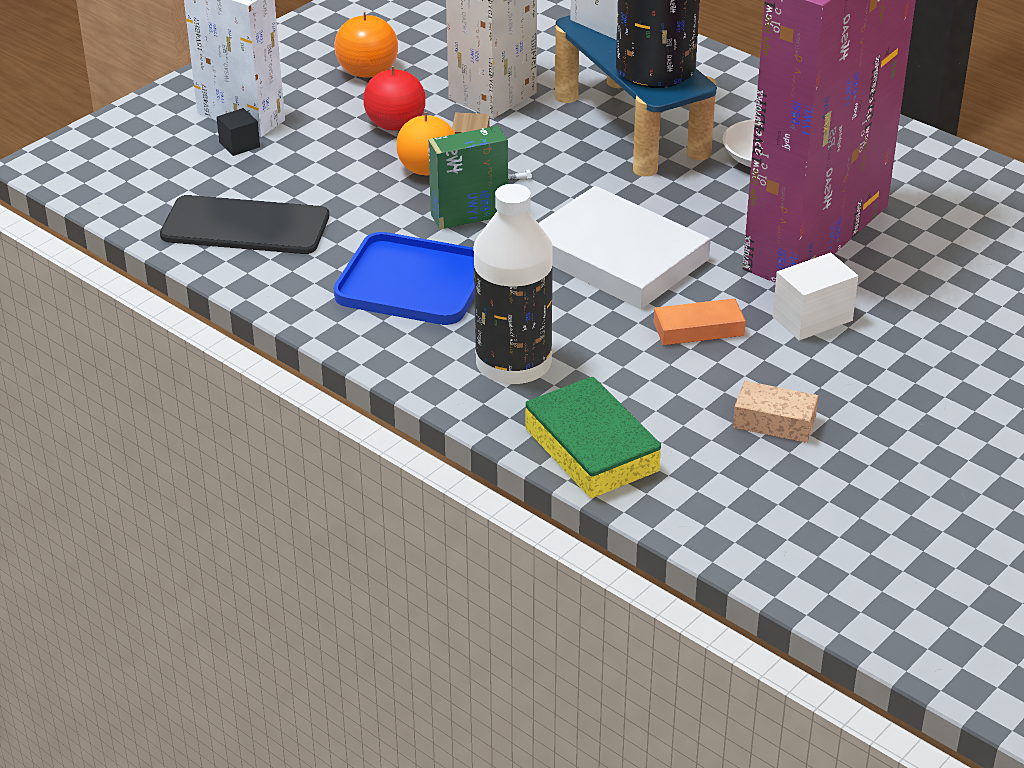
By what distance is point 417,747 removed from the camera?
1.31 meters

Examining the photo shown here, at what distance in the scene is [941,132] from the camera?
7.005 ft

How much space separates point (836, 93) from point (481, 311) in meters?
0.38

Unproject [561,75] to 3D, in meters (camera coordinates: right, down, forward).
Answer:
(0.053, -0.333, 2.166)

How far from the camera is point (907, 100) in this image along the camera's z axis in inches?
146.76

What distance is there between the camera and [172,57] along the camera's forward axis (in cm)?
331.5

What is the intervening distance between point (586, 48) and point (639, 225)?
251mm

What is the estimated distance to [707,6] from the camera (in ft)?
13.94

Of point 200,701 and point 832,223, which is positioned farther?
point 832,223

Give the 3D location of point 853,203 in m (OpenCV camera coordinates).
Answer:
(0.331, -0.175, 1.949)

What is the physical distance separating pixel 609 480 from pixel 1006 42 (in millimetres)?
2729

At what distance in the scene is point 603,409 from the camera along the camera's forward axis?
5.669ft

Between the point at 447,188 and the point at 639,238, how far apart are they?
0.642 feet

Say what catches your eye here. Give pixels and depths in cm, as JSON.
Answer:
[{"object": "cube", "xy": [238, 131], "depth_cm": 209.1}]

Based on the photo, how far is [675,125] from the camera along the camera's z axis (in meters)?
2.15

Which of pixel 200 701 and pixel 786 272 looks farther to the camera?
pixel 786 272

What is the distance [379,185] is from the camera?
81.08 inches

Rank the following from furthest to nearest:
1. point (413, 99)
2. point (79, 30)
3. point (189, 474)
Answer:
1. point (79, 30)
2. point (413, 99)
3. point (189, 474)
